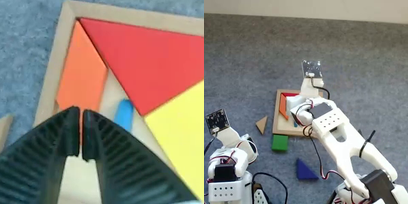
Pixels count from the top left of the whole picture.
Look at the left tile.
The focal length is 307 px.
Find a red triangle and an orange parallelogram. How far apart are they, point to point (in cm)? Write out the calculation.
Red triangle: pixel (156, 59), depth ≈ 16.6 cm
Orange parallelogram: pixel (83, 75), depth ≈ 17.6 cm
Offset across the image ≈ 4.1 cm
Depth offset = 17.6 - 16.6 = 1.0 cm
Distance = √(offset across the image² + depth offset²) = √(4.1² + 1.0²) = 4.2 cm
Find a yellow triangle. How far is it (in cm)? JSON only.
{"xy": [201, 130], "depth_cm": 15.5}
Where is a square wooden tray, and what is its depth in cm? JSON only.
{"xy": [167, 21], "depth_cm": 16.8}
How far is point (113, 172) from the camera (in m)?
0.090
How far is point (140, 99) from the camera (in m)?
0.164
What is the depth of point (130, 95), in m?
0.166
